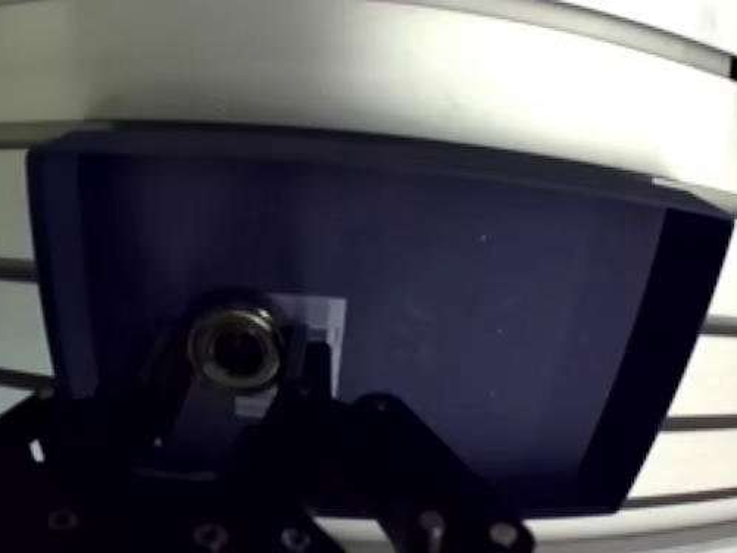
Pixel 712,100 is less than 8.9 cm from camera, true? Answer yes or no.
No.
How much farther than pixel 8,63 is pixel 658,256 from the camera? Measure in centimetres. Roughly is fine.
Something like 3 cm.
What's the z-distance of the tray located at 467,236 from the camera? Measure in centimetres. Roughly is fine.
About 17 cm from the camera.
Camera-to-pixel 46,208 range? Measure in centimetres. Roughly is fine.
14 cm or so.
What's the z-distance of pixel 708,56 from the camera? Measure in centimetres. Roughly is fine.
Maybe 17 cm.
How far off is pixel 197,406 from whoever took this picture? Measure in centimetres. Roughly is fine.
Close to 19 cm.
